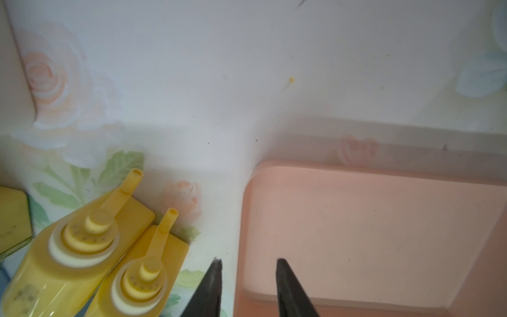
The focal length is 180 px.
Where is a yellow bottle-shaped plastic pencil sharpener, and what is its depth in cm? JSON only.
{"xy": [76, 250], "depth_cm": 10.8}
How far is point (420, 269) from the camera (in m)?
0.194
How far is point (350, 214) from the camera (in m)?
0.177
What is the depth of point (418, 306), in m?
0.209
